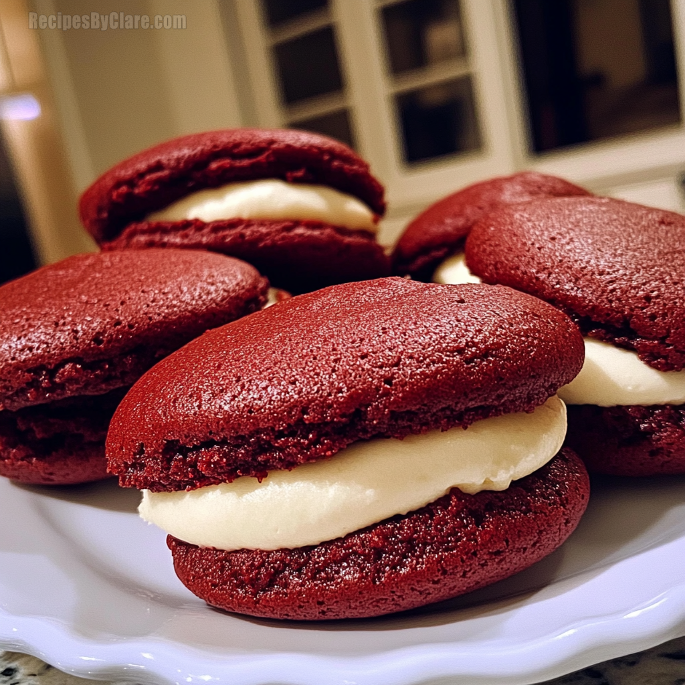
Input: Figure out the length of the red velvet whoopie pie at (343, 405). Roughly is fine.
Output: 7cm
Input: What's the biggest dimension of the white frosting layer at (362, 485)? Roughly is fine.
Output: 7cm
